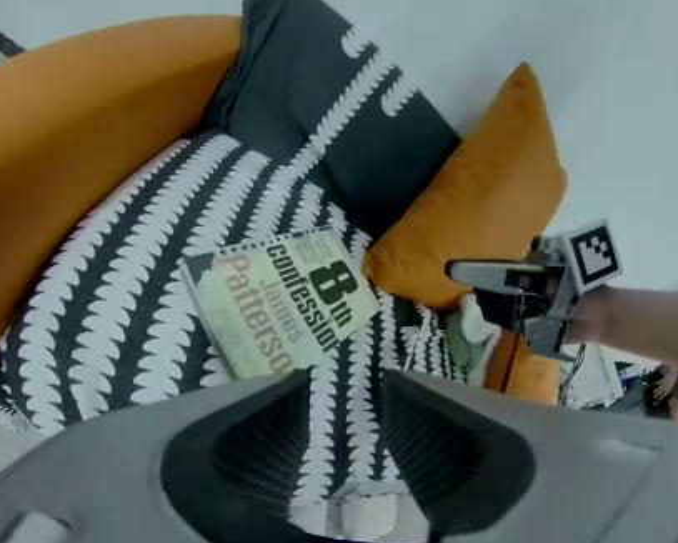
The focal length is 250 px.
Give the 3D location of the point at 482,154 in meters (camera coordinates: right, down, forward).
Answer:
(0.252, -0.206, 0.374)

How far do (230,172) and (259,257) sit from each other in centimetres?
18.6

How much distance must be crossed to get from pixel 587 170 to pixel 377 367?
79.7cm

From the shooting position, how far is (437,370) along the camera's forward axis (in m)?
0.51

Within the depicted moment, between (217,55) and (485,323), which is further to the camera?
(485,323)

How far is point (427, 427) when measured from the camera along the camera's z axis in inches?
2.94

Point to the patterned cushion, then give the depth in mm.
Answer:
(144, 302), 234 mm

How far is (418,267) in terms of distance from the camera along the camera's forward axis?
46.2 cm

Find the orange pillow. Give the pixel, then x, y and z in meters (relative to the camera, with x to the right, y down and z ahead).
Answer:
(477, 202), at (0.245, -0.121, 0.397)

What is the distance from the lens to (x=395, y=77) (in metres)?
0.40

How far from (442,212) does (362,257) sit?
0.18 metres

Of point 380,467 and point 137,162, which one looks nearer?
point 137,162

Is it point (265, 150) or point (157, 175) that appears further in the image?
point (265, 150)

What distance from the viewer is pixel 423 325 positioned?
521 millimetres

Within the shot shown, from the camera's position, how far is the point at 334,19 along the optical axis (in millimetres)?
333

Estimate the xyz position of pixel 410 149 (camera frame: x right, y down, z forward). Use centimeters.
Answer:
(15.2, -26.3, 48.7)

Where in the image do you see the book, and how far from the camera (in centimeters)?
[280,302], 30.3 centimeters

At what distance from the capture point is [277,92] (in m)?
0.40

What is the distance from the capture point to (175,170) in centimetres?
32.3

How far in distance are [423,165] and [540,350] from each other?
1.427 ft
